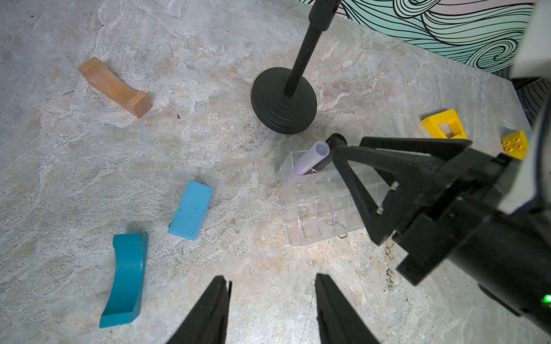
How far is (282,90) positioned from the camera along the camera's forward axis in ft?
0.998

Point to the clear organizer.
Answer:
(320, 208)

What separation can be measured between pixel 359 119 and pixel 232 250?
0.308 meters

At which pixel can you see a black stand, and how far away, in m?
[283, 101], 0.300 m

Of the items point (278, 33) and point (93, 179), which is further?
point (278, 33)

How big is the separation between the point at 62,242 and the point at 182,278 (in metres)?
0.125

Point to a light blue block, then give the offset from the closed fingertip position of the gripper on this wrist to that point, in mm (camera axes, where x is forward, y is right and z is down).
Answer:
(191,209), offset (117, -89, -15)

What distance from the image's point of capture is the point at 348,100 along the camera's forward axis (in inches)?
14.48

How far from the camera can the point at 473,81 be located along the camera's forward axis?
0.513 meters

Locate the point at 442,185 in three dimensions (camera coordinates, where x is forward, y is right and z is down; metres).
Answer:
(0.109, 0.096, 0.006)

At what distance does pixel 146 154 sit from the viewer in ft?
0.802

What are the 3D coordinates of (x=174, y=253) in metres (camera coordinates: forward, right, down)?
(0.222, -0.112, 0.085)

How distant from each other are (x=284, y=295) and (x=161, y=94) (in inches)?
11.92

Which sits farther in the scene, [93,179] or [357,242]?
[357,242]

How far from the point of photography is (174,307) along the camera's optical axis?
0.681ft

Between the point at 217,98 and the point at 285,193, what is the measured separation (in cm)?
17.0

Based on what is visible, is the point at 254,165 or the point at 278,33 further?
the point at 278,33

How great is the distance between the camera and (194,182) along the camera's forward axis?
221 mm

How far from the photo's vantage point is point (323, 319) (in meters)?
0.081

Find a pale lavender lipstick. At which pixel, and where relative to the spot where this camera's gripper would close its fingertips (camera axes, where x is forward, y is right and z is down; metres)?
(311, 158), offset (0.116, 0.043, -0.067)

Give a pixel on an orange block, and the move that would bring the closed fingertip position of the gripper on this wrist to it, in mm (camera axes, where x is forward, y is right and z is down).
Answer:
(114, 88), offset (149, -199, -154)

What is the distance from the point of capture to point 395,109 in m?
0.398

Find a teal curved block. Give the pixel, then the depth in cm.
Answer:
(126, 279), 19.7 cm
